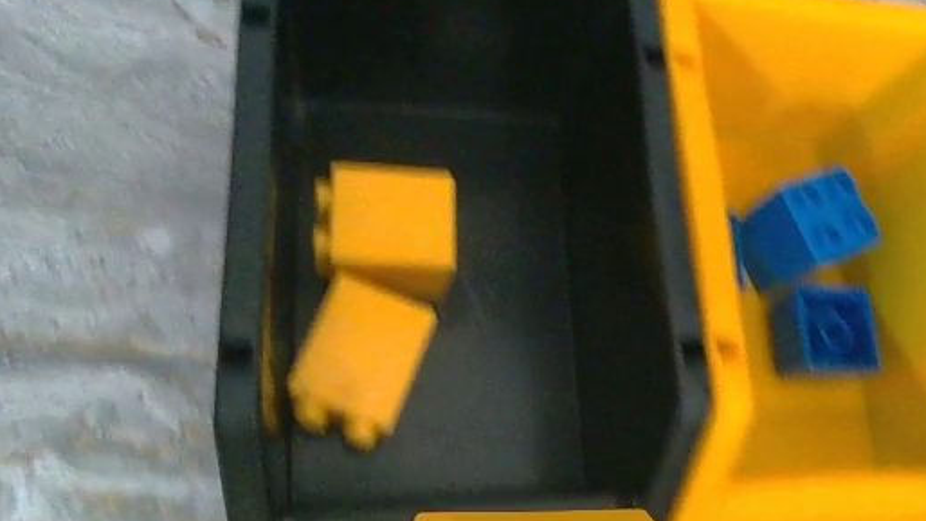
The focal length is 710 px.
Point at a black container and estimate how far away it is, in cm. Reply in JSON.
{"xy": [505, 69], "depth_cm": 25.0}
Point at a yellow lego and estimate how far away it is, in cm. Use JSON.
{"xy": [384, 219], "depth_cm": 22.0}
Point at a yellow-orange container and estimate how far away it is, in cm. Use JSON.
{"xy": [793, 80], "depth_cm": 26.4}
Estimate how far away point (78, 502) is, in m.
0.210
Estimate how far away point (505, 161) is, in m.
0.273
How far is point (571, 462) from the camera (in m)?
0.247
